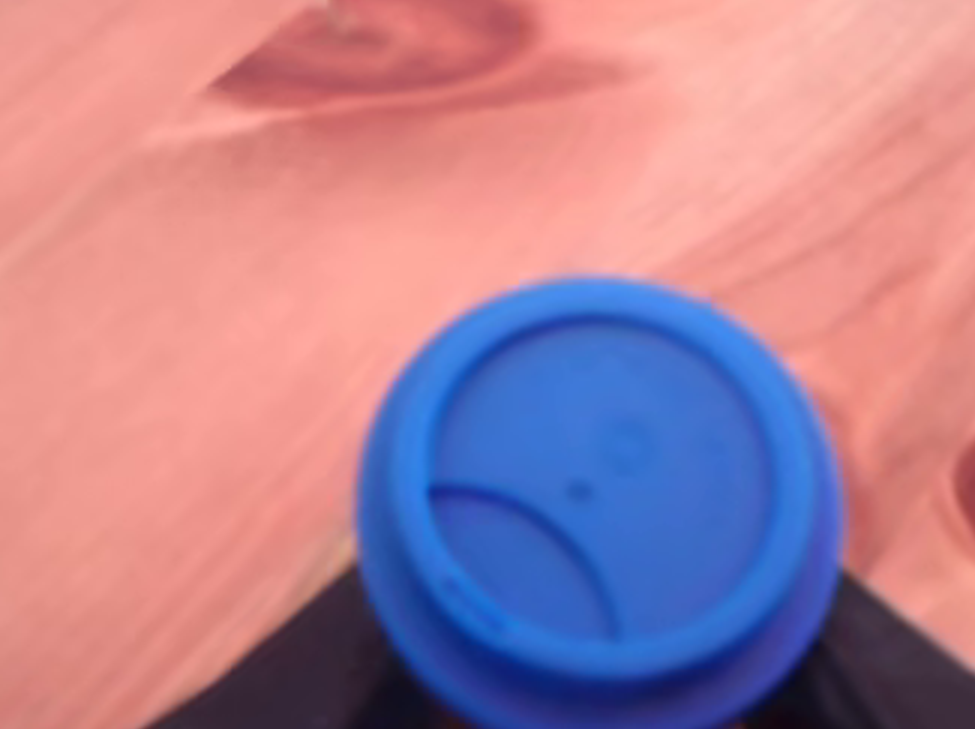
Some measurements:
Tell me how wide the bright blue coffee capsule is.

34 mm.

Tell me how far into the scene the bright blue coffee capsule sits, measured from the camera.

94 mm.

